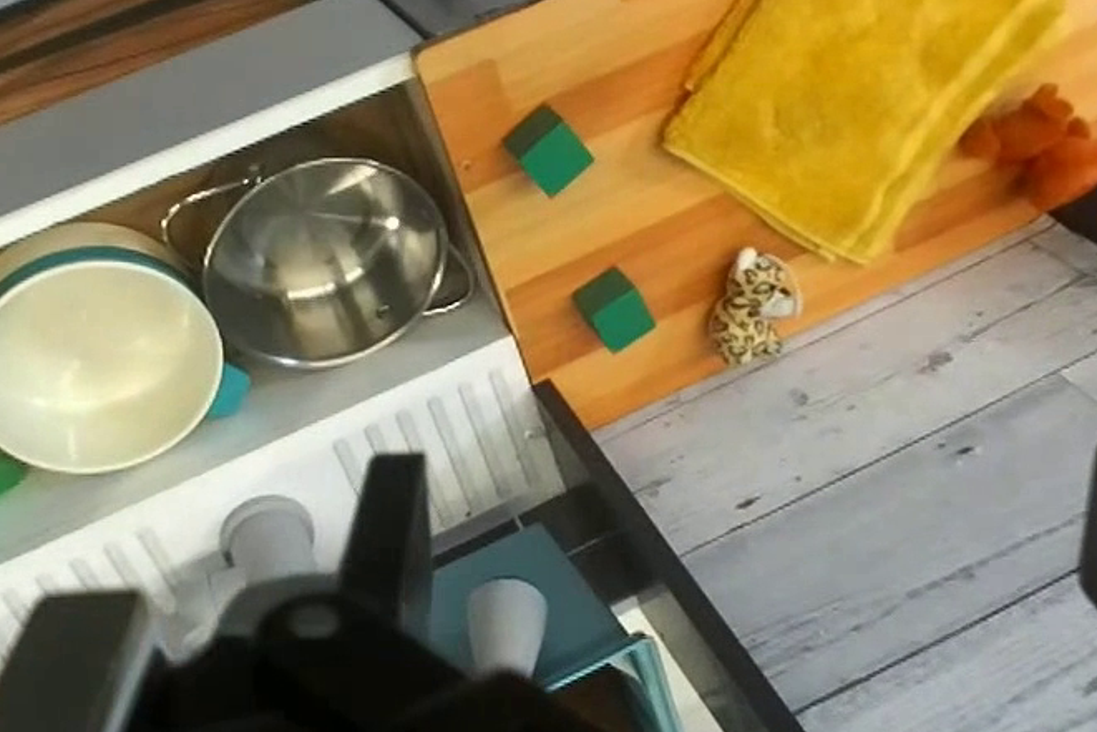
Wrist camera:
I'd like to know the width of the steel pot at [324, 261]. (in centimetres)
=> 12.8 cm.
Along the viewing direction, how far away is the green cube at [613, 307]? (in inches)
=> 25.3 in.
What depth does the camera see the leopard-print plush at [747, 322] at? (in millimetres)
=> 678 mm.
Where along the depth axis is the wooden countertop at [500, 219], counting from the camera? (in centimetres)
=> 61.2 cm.
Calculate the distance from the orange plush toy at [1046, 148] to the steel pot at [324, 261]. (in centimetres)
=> 40.5 cm.
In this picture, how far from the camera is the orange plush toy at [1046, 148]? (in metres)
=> 0.678 m.
